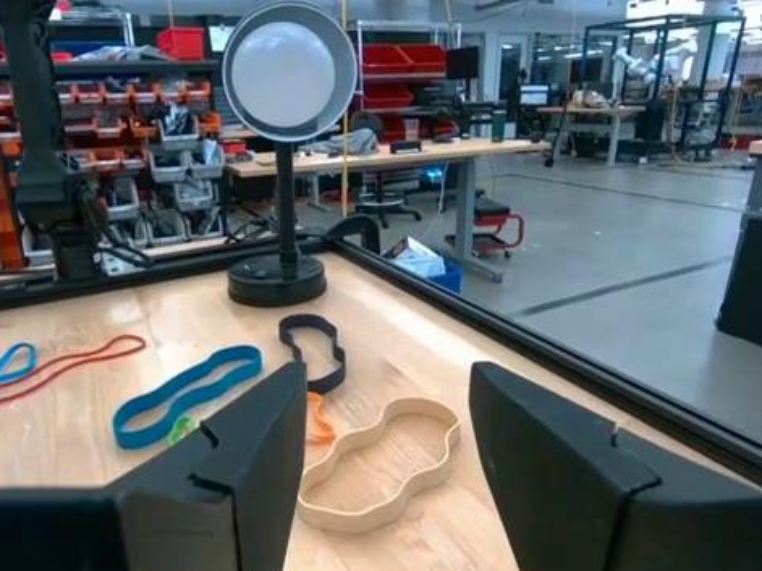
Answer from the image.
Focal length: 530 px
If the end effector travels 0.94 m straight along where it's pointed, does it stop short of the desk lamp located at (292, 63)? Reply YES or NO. NO
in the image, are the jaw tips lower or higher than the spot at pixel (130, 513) higher
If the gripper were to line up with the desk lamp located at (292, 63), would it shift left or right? left
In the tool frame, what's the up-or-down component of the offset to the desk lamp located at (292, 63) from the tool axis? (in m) 0.082 up
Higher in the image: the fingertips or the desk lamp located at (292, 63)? the desk lamp located at (292, 63)
